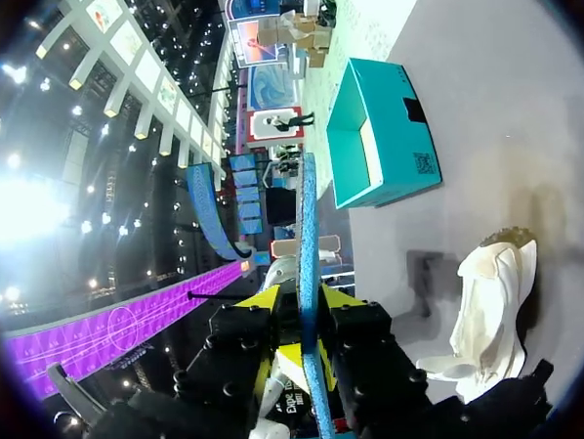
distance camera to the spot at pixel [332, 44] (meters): 2.87
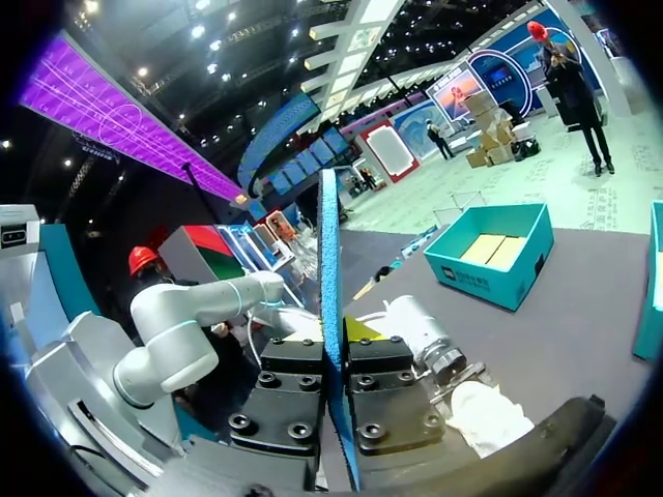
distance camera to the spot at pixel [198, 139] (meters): 5.93
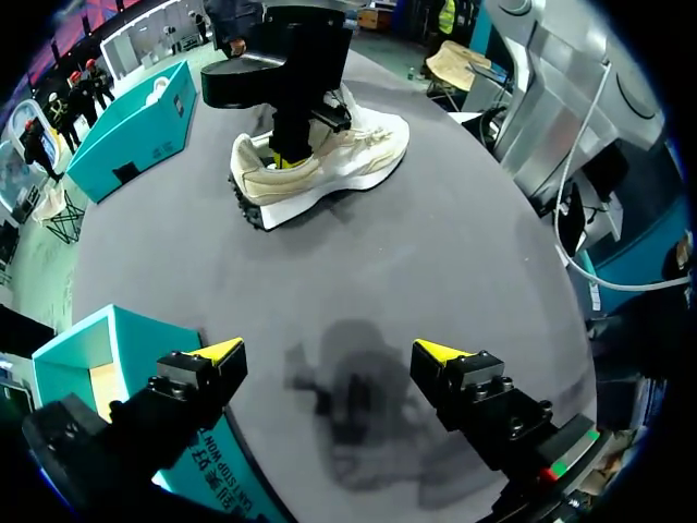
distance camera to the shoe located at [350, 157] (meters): 0.27
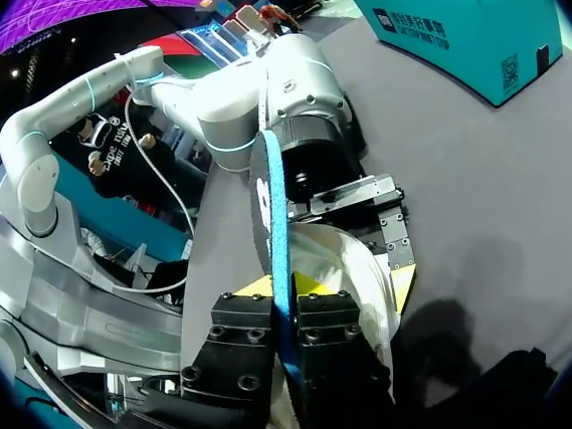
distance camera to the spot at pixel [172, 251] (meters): 2.29
